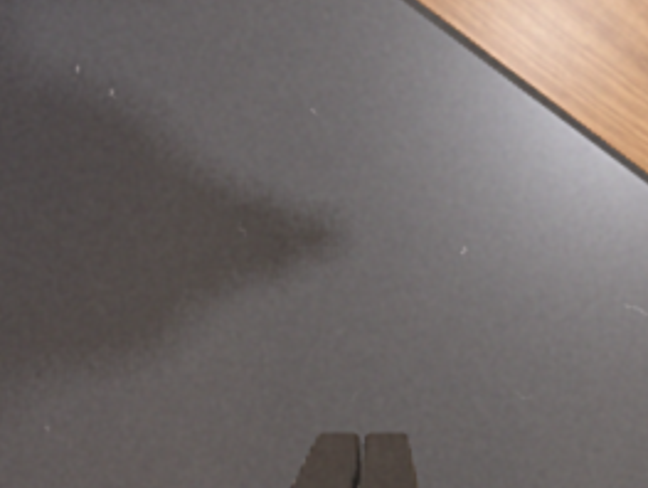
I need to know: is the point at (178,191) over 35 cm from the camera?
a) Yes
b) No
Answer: b) No
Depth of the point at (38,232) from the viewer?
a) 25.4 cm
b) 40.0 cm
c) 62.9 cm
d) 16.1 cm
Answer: a) 25.4 cm
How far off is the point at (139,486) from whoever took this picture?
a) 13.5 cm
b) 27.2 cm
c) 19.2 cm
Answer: b) 27.2 cm
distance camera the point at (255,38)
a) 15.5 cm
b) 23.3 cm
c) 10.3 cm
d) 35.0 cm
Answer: b) 23.3 cm
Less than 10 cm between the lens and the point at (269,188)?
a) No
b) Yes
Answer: a) No
